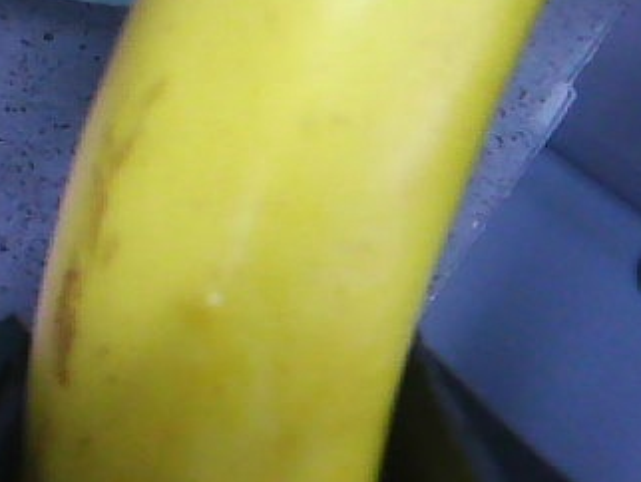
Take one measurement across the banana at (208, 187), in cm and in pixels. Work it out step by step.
Actual size ~ 3.6 cm
Endpoints: (81, 146), (435, 262)
Size in the image = sqrt((435 - 81)**2 + (262 - 146)**2) = 373 px
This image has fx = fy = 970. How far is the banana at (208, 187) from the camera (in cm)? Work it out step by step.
Distance from the camera = focal length * actual size / size in the image = 970 * 3.6 / 373 = 9.4 cm
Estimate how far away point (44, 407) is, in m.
0.096
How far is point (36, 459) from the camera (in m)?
0.098
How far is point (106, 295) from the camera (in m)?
0.090
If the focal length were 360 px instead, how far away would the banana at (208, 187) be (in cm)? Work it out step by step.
Distance from the camera = focal length * actual size / size in the image = 360 * 3.6 / 373 = 3.5 cm
